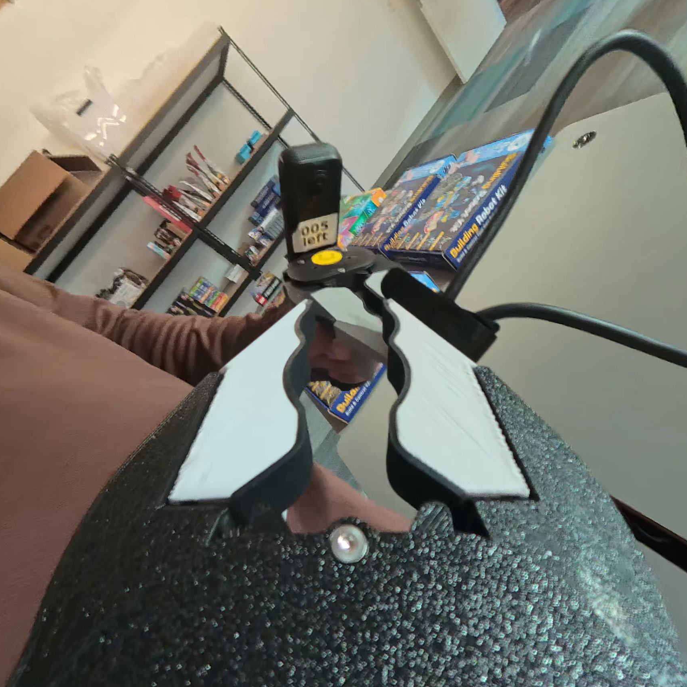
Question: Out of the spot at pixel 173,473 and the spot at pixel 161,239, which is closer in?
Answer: The spot at pixel 173,473

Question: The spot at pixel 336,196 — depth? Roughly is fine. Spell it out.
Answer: Twenty-five centimetres

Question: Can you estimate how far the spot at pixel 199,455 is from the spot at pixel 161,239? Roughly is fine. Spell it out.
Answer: Three hundred eighteen centimetres

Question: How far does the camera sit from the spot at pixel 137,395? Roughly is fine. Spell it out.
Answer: Twenty-three centimetres

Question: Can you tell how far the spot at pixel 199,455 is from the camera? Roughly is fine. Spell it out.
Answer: Seven centimetres

